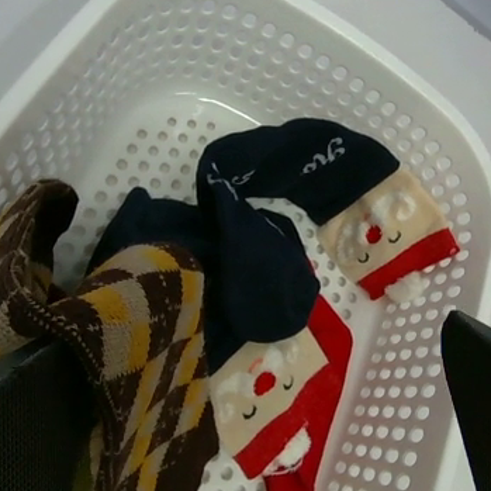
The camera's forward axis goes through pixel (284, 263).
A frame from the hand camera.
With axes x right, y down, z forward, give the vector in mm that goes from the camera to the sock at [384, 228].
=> 57, -20, 312
